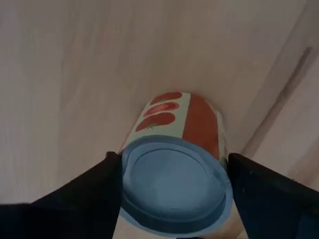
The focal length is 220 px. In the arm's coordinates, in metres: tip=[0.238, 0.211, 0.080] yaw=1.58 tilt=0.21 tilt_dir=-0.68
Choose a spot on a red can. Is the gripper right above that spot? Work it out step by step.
Red can: at (177, 175)
Spot straight below the gripper: (181, 165)
Error right in the picture ≈ -0.002 m
Error up in the picture ≈ -0.005 m
Picture right, in the arm's axes = (cos(yaw), sin(yaw)) = (cos(1.58), sin(1.58)) = (-0.009, 1.000)
Picture up, in the arm's axes = (-sin(yaw), cos(yaw)) = (-1.000, -0.009)
Move = error right × picture right + error up × picture up = -0.002 × (-0.009, 1.000) + (-0.005) × (-1.000, -0.009) = (0.005, -0.002) m
Target = tip + move = (0.238, 0.211) + (0.005, -0.002) = (0.243, 0.209) m
Length of the move = √(0.005² + (-0.002)²) = 0.005 m
Lined up (within 0.02 m)? 0.005 < 0.02, so yes
